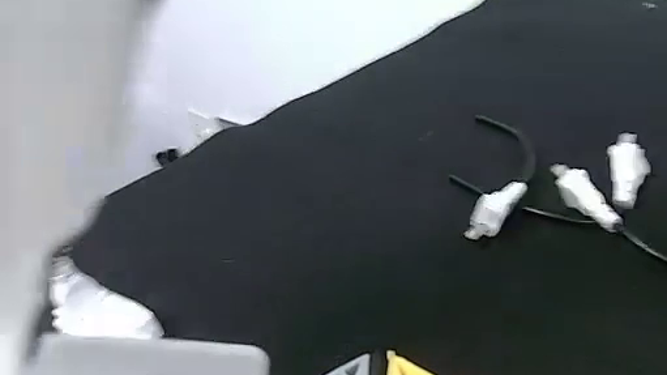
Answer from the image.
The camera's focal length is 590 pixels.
How far from the camera would you say the matte black cloth is? Report lengths in cm. Leave out the unit. 36.7
How far from the camera would you say the plug at (491, 209) is? Report lengths in cm. Leave out the unit. 33.4
I need the width of the plug at (491, 209). Report lengths in cm. Leave out the unit. 1.9
